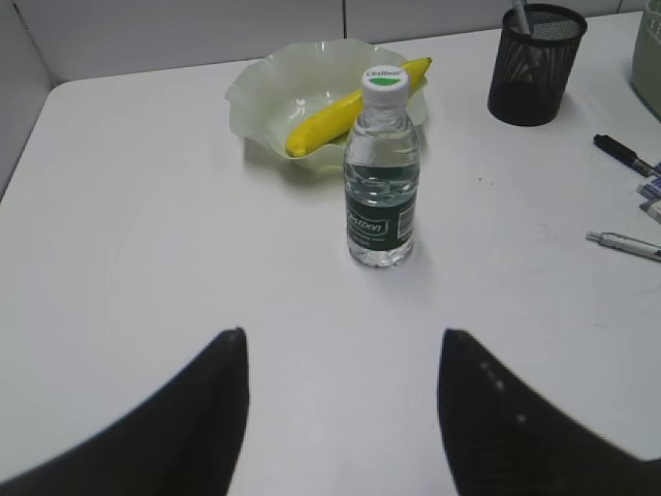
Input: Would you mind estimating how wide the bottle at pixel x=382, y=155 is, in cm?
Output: about 5.4 centimetres
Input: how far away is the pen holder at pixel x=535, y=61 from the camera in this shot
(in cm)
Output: about 51.5 centimetres
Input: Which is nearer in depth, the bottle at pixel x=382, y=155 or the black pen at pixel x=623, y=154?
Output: the bottle
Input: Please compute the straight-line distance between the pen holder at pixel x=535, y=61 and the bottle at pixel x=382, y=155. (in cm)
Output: about 26.2 centimetres
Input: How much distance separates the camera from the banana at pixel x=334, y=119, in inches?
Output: about 21.1 inches
